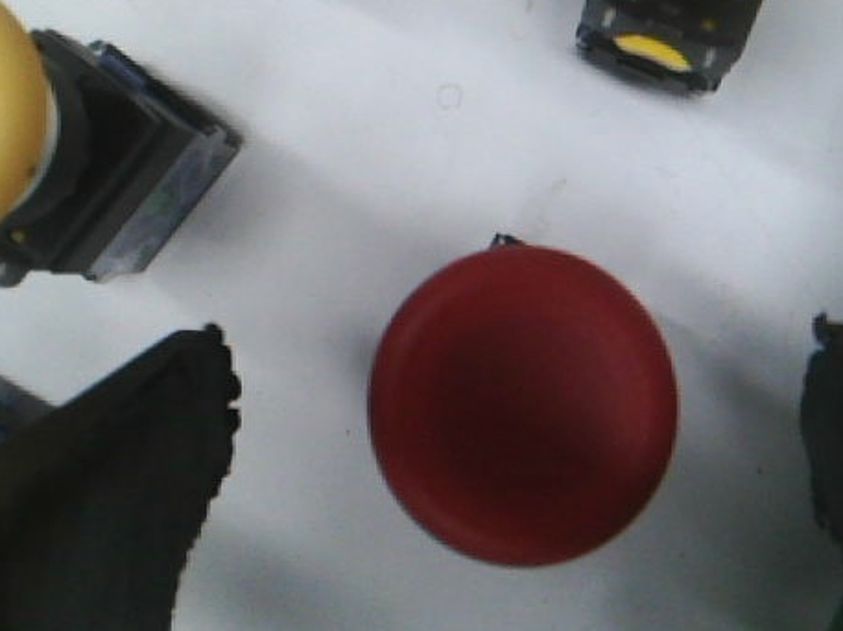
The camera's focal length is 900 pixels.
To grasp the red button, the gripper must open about 1.5 inches.
